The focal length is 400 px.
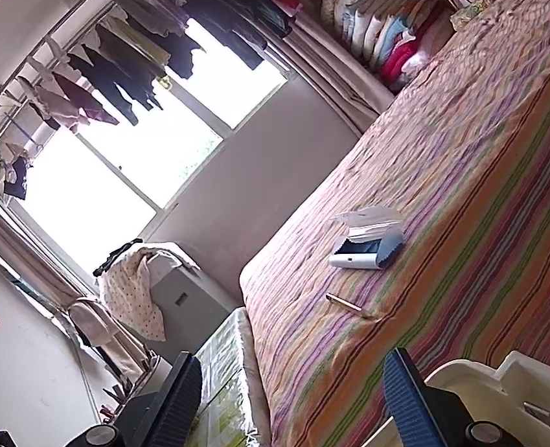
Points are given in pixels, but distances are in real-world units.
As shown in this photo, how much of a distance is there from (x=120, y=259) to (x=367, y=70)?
2172 mm

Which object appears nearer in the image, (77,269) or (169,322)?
(169,322)

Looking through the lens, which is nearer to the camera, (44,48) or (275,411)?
(275,411)

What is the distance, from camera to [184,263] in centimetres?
240.9

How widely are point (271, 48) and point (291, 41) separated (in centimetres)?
16.4

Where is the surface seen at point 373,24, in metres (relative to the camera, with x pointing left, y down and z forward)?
(-0.629, -1.328, 2.348)

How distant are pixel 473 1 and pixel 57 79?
2.473 meters

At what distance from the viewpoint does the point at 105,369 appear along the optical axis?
1760 millimetres

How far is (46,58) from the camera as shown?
83.31 inches

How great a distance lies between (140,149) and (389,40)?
1.967 metres

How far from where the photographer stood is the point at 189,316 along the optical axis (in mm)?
2318

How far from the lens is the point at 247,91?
10.022 ft

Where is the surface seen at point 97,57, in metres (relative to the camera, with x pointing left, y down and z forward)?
(1.156, -1.093, 2.261)

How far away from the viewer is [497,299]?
0.383 metres

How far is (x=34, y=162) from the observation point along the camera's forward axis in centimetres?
246.6

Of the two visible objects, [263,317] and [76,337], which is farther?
[76,337]

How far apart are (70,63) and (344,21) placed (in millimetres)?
1891

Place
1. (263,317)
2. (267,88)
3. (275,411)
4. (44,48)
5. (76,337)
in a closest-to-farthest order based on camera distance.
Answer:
(275,411), (263,317), (76,337), (44,48), (267,88)

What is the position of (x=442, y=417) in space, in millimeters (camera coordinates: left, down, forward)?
(-39, 44, 78)

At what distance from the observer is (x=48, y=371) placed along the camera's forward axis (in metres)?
1.371

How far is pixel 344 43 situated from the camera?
2.798 meters

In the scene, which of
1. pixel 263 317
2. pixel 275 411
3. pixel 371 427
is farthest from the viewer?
pixel 263 317

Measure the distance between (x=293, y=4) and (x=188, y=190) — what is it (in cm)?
153.3
